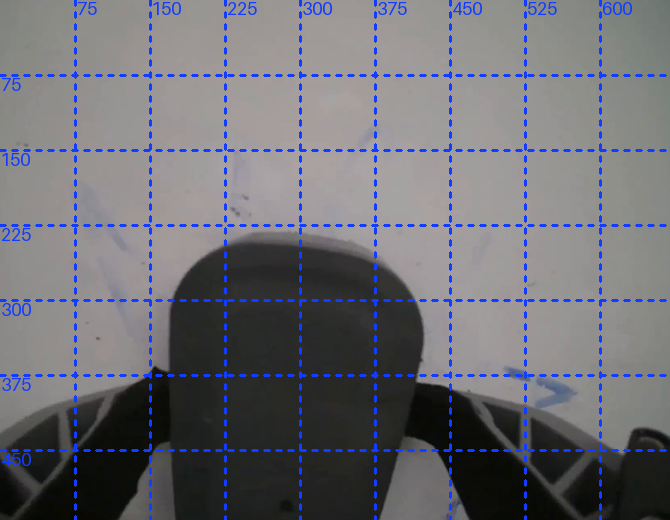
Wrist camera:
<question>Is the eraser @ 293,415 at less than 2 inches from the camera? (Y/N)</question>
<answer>N</answer>
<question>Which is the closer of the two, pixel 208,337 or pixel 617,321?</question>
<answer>pixel 208,337</answer>
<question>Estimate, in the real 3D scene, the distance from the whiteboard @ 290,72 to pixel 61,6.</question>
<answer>2.4 inches</answer>
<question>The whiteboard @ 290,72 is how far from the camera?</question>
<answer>3.6 inches</answer>
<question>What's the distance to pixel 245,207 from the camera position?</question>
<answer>3.9 inches</answer>
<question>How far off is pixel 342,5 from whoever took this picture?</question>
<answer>3.4 inches</answer>
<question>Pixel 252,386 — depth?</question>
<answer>3.5 inches</answer>
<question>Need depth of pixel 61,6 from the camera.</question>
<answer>3.3 inches</answer>
